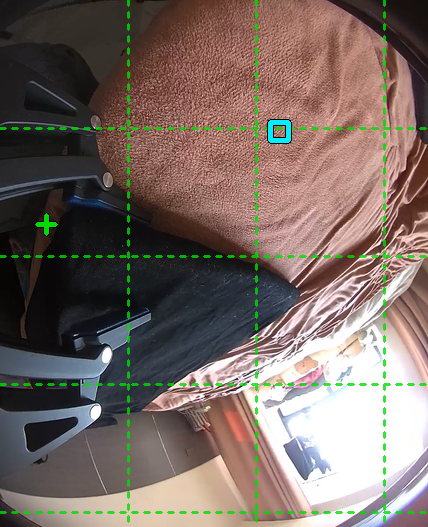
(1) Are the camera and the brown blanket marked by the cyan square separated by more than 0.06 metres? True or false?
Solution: true
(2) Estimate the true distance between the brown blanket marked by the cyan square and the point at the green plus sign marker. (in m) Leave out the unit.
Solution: 0.151
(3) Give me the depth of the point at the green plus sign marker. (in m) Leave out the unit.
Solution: 0.092
